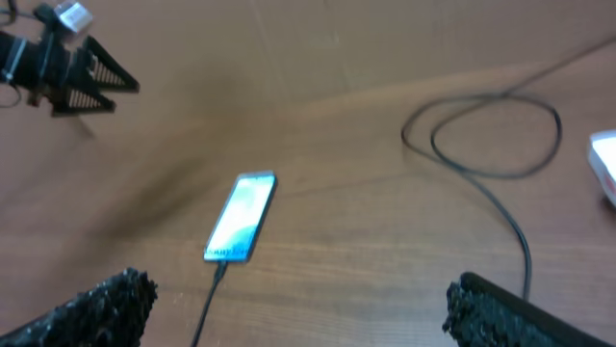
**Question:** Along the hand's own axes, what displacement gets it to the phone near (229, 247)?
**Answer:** 0.107 m to the left, 0.203 m down, 0.278 m forward.

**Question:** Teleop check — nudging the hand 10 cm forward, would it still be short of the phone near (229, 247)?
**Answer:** Yes.

